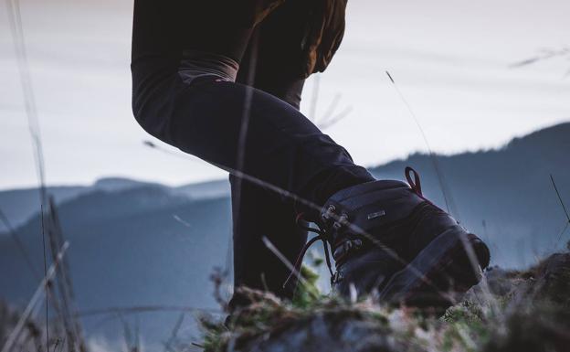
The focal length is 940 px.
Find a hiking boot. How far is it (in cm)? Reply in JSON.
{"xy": [400, 244], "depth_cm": 111.7}
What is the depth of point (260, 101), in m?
1.19
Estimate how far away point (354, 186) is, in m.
1.12
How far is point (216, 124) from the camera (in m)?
1.17
